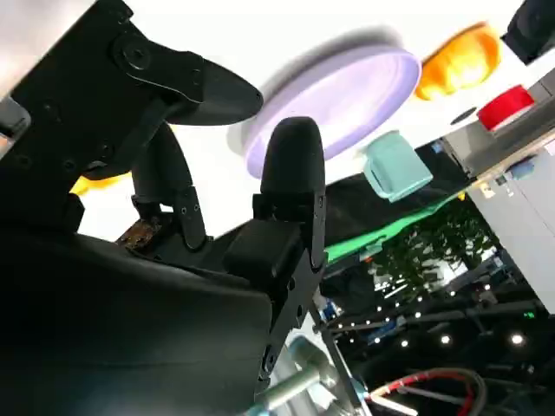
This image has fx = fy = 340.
Input: Which of these two is further from the camera: point [424, 139], the mug at [396, 166]? Reply in plain English.
Output: Of the two, point [424, 139] and the mug at [396, 166], the farther is point [424, 139].
Input: Which of these two is further from the camera: the plate at [338, 99], point [330, 228]? Reply in plain English.
Output: Of the two, the plate at [338, 99] and point [330, 228], the farther is point [330, 228].
Input: Which of these two is further from the camera: point [440, 50], point [527, 137]? Reply in plain English.
Output: Of the two, point [440, 50] and point [527, 137], the farther is point [527, 137].
Input: Which of these two is further from the camera: point [398, 44], point [442, 238]? Reply in plain English.
Output: Of the two, point [398, 44] and point [442, 238], the farther is point [442, 238].
